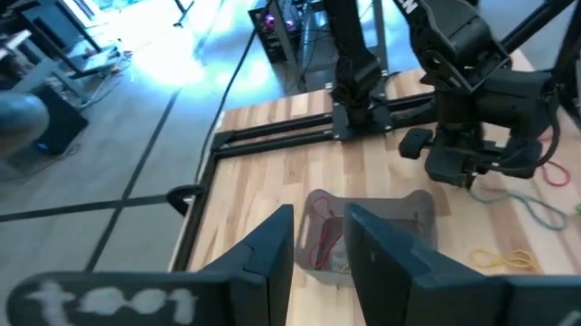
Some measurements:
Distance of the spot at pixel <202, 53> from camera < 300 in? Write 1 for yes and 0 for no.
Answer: 1
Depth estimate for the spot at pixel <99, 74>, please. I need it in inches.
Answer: 161.1 in
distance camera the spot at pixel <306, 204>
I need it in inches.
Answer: 19.6 in
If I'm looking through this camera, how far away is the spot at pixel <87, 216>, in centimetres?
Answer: 226.1 cm
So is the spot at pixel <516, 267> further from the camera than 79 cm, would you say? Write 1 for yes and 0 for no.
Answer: 0
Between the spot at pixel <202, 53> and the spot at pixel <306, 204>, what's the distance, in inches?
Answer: 135.1 in
